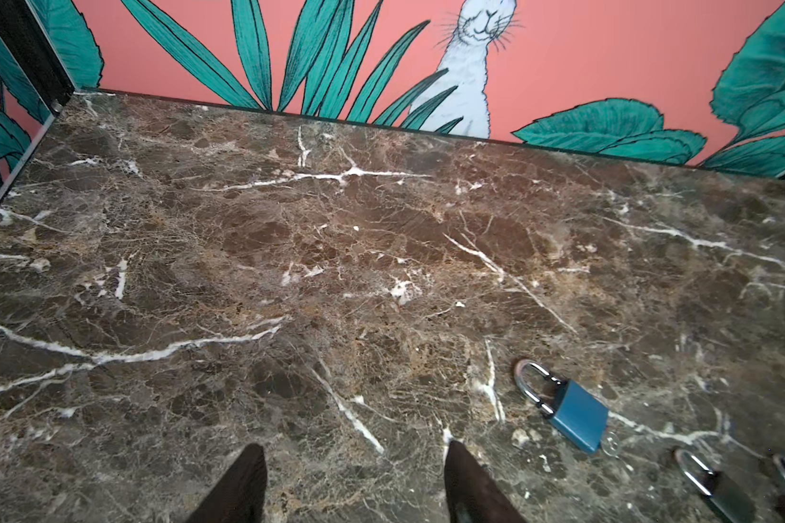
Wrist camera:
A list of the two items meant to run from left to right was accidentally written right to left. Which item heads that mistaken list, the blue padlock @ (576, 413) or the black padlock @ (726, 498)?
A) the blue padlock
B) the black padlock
B
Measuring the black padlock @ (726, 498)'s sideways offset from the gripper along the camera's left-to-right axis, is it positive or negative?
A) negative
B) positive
B
